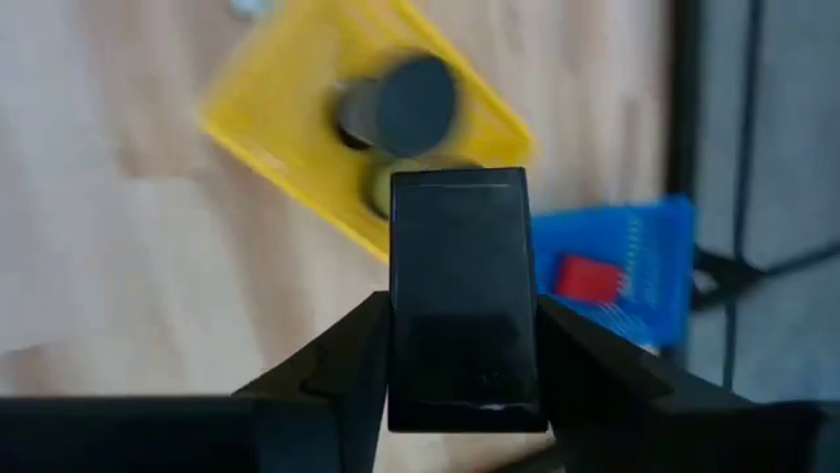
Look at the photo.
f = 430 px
Operator: closer to camera: the red block near (587, 283) or the yellow tray near (319, 45)?
Robot: The yellow tray.
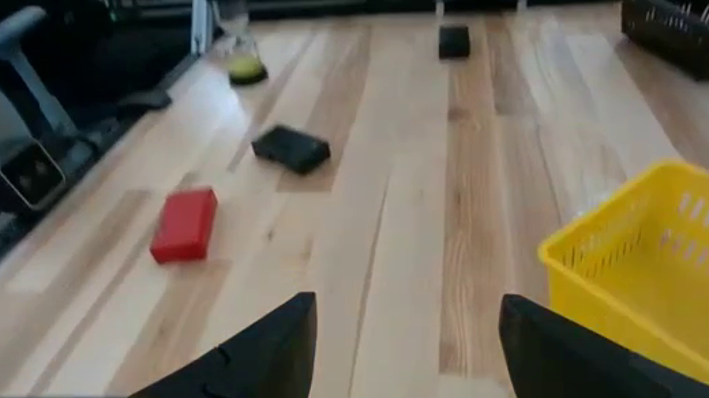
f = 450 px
Operator: closer to camera: the red block near (180, 243) or the yellow slotted plastic tray near (674, 266)?
Robot: The yellow slotted plastic tray.
